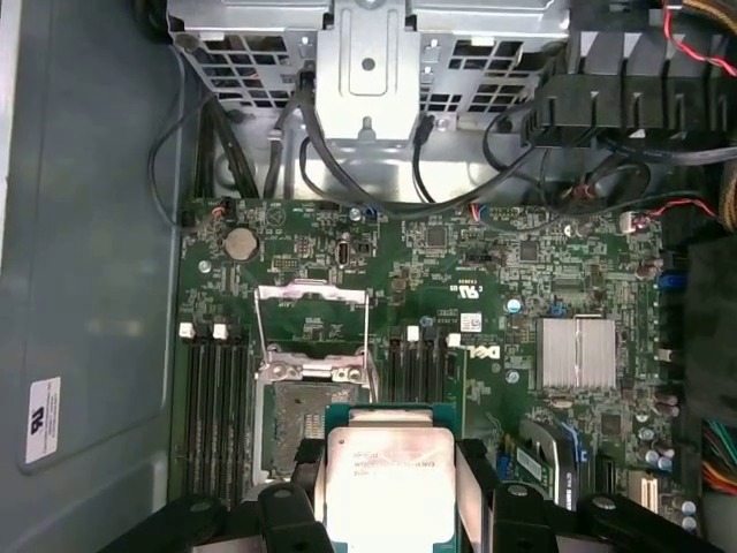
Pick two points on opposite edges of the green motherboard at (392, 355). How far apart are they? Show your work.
Real span ≈ 30.0 cm
Edge pixels: (176, 349), (658, 364)
Span in pixels = √((658 - 176)² + (364 - 349)²) = 482 px
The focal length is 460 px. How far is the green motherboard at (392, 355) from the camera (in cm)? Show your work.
Depth = focal length × real span / span in pixels = 460 × 30.0 / 482 = 28.6 cm
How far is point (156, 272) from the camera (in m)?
0.263
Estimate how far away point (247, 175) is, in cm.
30.1
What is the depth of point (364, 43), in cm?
21.2
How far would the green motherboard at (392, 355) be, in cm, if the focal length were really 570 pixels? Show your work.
Depth = focal length × real span / span in pixels = 570 × 30.0 / 482 = 35.5 cm
